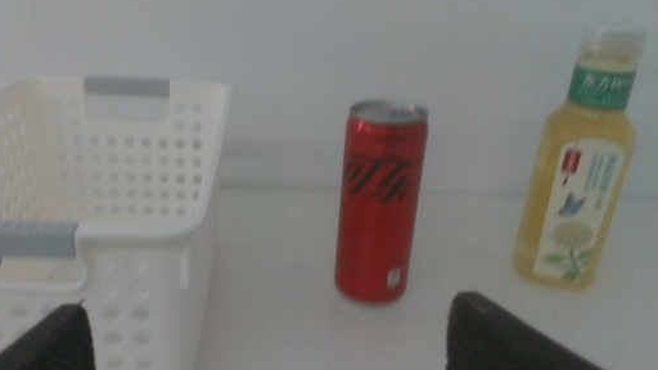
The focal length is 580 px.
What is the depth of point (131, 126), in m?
0.490
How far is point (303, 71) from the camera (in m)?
0.584
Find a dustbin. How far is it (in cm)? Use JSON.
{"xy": [138, 204], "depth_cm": 52.2}
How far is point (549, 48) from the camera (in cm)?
57.4
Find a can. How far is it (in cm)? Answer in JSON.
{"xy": [381, 202], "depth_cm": 40.1}
